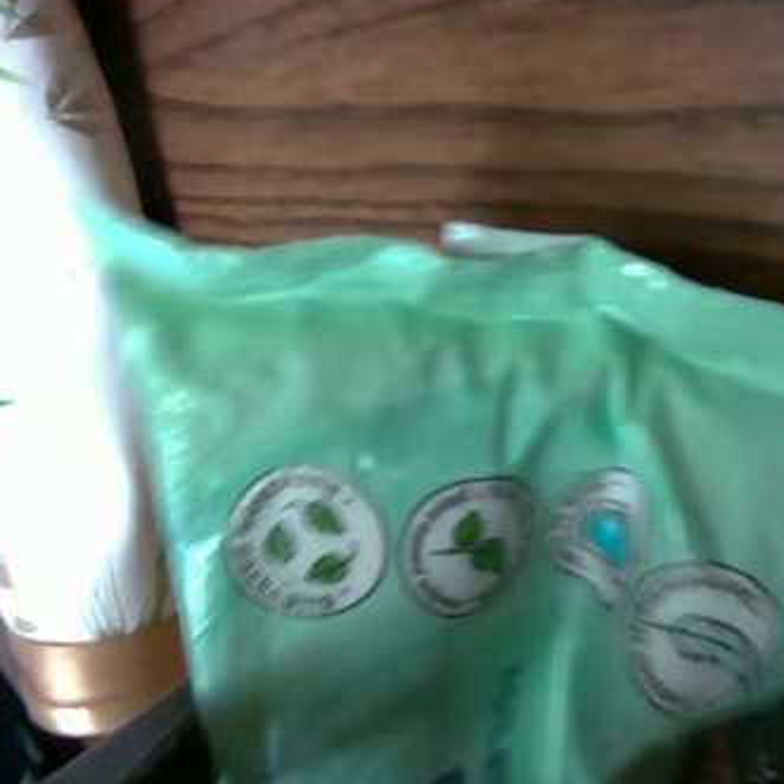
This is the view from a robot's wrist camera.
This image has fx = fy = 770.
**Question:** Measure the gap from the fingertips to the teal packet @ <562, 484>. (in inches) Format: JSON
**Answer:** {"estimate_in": 1.3}

